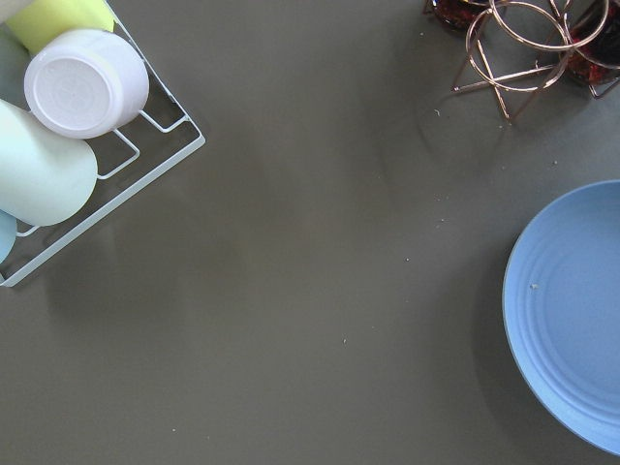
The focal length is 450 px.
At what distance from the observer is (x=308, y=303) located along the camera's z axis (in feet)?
1.313

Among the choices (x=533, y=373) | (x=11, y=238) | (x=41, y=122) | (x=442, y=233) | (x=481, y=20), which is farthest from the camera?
(x=481, y=20)

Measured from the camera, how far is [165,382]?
1.280 feet

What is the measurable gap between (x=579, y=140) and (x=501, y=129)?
0.243ft

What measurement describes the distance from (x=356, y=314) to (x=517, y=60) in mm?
296

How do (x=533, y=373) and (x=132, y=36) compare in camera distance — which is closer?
(x=533, y=373)

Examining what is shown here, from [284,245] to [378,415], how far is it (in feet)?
0.547

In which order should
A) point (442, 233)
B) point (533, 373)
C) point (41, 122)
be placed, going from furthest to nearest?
point (442, 233)
point (533, 373)
point (41, 122)

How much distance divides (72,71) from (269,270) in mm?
217

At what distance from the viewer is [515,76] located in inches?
17.16

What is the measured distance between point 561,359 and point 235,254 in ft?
0.967

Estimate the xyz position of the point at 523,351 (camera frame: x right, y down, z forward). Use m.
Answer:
(0.175, 0.095, 0.369)

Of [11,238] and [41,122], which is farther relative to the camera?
[11,238]

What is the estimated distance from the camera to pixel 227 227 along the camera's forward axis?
0.417 m

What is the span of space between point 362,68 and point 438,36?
8.4 centimetres

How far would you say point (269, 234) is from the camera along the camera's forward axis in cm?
41.4

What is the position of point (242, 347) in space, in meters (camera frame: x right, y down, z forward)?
(-0.059, 0.098, 0.394)

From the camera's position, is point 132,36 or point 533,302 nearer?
point 533,302

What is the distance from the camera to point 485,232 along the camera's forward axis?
40.9 centimetres

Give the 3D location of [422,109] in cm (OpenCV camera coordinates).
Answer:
(10.8, -12.1, 43.5)

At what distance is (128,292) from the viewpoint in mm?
408

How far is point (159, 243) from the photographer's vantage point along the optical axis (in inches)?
16.38

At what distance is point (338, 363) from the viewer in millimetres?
389
